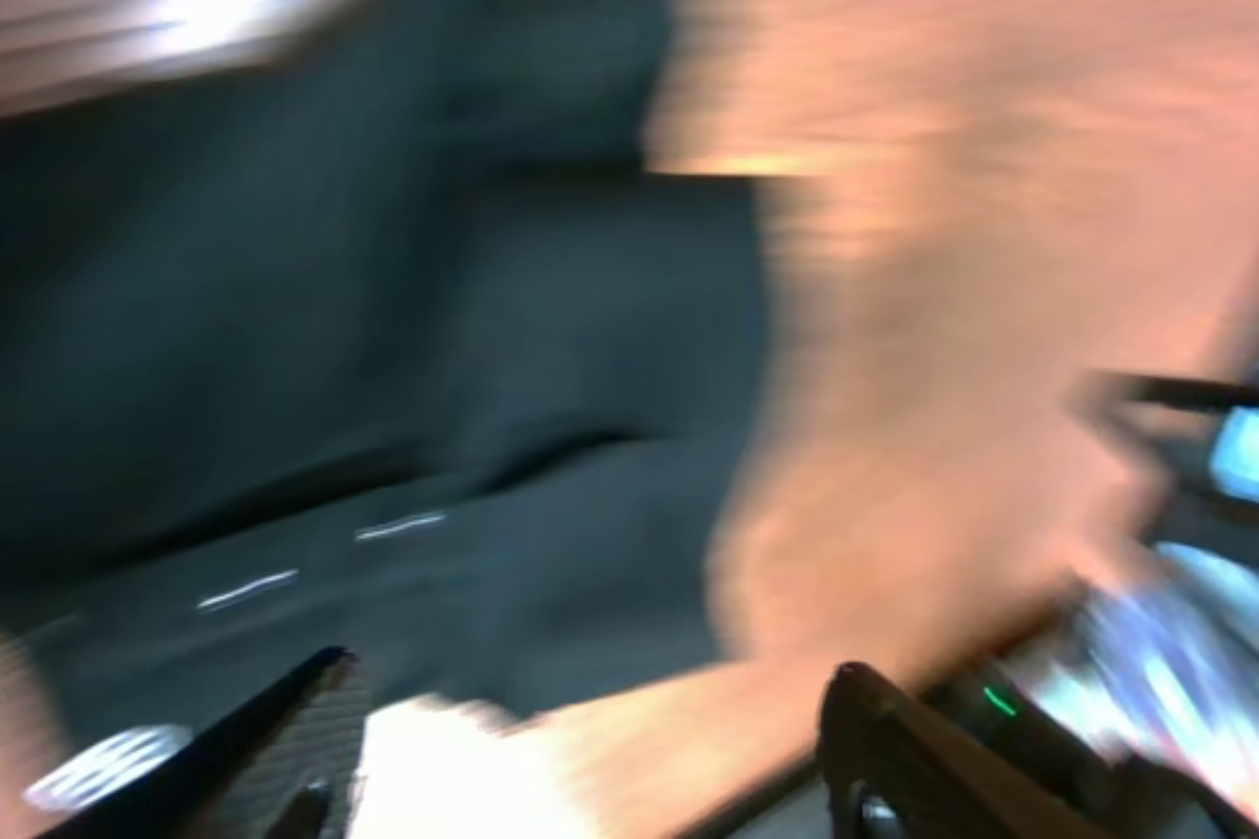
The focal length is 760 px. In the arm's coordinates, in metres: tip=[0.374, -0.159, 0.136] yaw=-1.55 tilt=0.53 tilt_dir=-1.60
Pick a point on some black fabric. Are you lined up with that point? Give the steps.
Black fabric: pixel (329, 301)
Spot straight below the gripper: (329, 331)
Offset right in the image ≈ 0.001 m
Offset up in the image ≈ 0.009 m
Image right, in the arm's axes = (cos(yaw), sin(yaw)) = (cos(-1.55), sin(-1.55)) = (0.021, -1.000)
Image up, in the arm's axes = (-sin(yaw), cos(yaw)) = (1.000, 0.021)
Move = offset right * image right + offset up * image up = 0.001 * (0.021, -1.000) + 0.009 * (1.000, 0.021) = (0.009, -0.001) m
Target = tip + move = (0.374, -0.159) + (0.009, -0.001) = (0.383, -0.160) m
Distance to move = sqrt(0.009^2 + (-0.001)^2) = 0.009 m
Lined up (within 0.02 m)? 0.009 < 0.02, so yes
